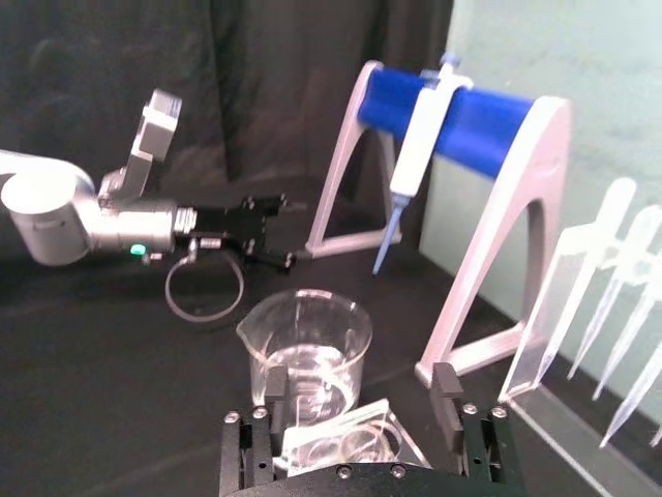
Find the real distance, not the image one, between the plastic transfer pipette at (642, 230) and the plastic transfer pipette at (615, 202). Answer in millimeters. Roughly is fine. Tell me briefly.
I'd say 26 millimeters.
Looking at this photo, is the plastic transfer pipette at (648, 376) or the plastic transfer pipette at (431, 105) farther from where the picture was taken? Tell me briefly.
The plastic transfer pipette at (431, 105) is further away.
